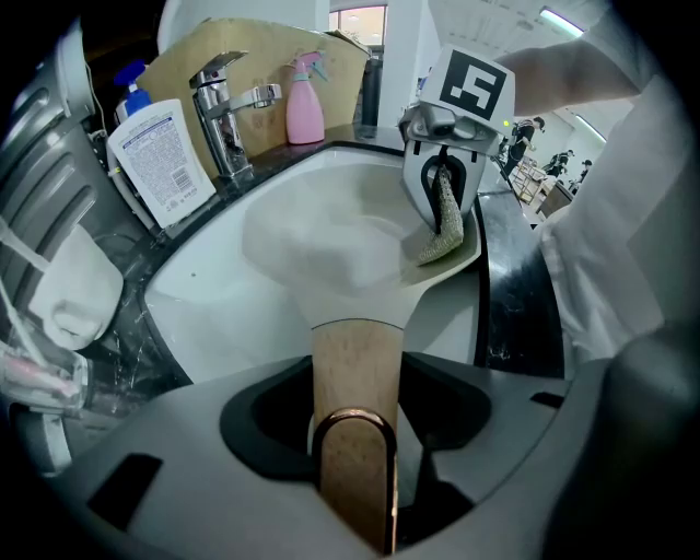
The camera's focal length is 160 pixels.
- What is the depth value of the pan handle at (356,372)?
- approx. 3.0 in
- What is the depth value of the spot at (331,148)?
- approx. 12.6 in
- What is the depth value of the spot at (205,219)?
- approx. 6.4 in
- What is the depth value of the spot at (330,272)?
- approx. 9.5 in
